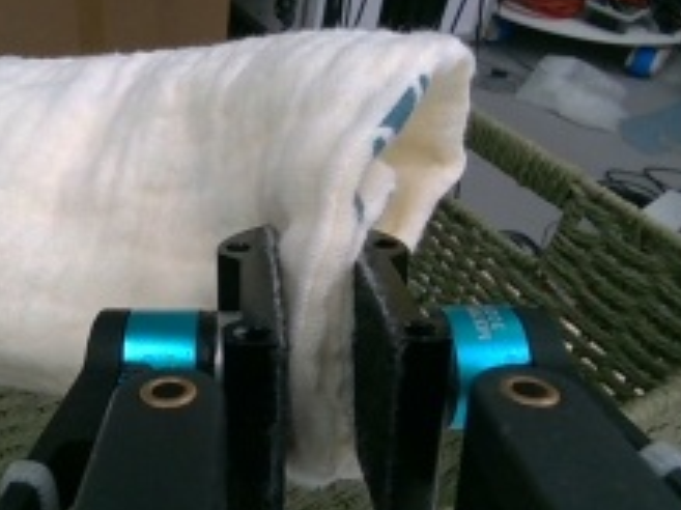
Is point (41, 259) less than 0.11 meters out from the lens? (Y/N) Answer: N
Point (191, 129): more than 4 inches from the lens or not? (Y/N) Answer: Y
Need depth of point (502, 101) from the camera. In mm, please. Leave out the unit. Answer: 2267
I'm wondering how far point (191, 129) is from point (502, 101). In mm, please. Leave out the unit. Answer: 2245
